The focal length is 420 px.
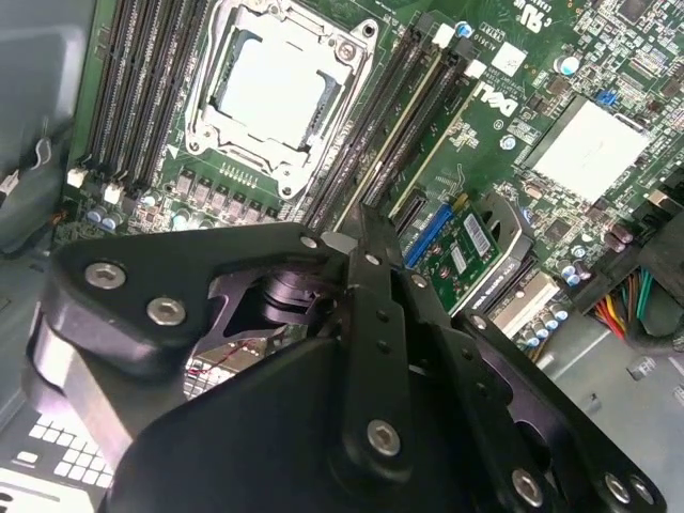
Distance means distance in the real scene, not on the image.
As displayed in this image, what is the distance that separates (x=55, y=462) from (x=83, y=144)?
6.33 inches

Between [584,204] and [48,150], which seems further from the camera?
[584,204]

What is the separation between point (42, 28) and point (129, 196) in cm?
8.6

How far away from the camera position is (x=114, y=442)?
0.06m

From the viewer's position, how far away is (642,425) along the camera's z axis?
8.62 inches

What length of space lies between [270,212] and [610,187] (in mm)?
197

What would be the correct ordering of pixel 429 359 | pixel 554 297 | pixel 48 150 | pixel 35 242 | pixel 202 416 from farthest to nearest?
pixel 554 297, pixel 35 242, pixel 48 150, pixel 429 359, pixel 202 416

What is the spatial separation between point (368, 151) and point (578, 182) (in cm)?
11.5

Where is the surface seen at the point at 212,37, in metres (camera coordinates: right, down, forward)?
(-0.061, -0.103, 0.200)

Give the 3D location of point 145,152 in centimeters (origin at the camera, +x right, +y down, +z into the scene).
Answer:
(-10.7, -5.6, 23.2)

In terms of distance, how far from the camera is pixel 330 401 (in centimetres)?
7.2

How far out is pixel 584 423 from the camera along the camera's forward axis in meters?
0.09

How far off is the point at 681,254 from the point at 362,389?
21.8 cm

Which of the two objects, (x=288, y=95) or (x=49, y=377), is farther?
(x=288, y=95)

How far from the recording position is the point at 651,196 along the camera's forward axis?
0.24m

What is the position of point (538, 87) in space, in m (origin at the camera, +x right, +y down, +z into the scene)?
(0.100, -0.084, 0.212)

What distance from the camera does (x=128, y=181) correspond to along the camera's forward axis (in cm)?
23.8

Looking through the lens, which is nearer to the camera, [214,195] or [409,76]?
[409,76]

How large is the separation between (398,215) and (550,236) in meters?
0.10

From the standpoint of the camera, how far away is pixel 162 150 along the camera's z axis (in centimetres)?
23.4

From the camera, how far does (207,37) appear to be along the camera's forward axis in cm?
20.0

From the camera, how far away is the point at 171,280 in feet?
0.26

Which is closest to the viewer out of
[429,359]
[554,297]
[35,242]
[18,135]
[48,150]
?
[429,359]
